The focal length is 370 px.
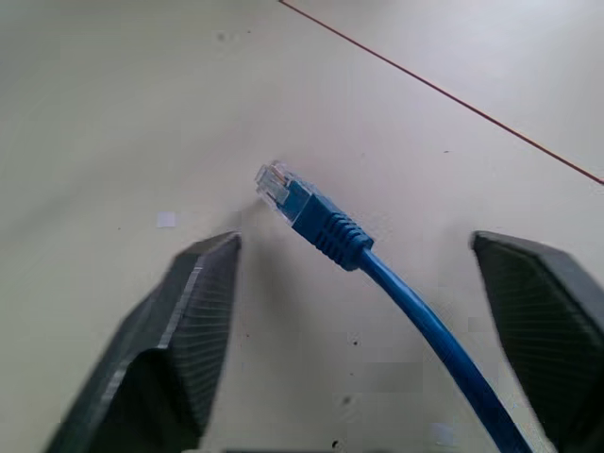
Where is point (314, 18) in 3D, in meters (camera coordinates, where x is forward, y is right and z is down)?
(0.178, 0.009, -0.100)

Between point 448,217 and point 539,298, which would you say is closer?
point 539,298

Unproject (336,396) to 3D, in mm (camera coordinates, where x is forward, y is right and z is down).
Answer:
(91, 10, 42)

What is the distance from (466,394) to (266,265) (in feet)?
0.200

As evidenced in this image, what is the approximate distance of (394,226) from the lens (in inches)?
4.66

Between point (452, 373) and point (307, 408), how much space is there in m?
0.035

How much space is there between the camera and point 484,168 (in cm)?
13.7

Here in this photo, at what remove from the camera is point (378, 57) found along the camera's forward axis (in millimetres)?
165

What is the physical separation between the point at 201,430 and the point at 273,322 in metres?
0.036

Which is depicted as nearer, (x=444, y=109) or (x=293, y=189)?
(x=293, y=189)

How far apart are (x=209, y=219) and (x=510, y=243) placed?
0.084 m

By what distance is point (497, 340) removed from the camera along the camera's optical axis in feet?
0.305

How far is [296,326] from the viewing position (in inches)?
3.99

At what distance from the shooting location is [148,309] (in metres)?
0.066

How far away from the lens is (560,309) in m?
0.065

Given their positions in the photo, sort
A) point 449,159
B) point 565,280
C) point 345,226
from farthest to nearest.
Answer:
1. point 449,159
2. point 345,226
3. point 565,280

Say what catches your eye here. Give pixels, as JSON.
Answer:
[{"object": "unplugged blue Ethernet cable", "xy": [378, 277]}]

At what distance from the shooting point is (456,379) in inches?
3.03
